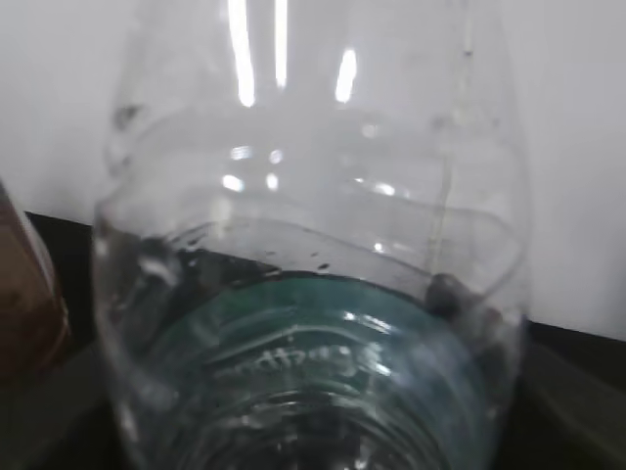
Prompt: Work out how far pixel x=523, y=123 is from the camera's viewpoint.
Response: about 19.1 cm

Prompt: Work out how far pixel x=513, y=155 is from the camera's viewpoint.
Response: about 19.8 cm

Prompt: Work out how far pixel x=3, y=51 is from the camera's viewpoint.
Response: about 24.0 cm

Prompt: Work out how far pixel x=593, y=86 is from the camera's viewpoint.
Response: about 17.8 cm

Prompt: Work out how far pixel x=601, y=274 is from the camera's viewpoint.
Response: about 21.0 cm

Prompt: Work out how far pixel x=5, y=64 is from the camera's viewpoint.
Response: about 24.2 cm

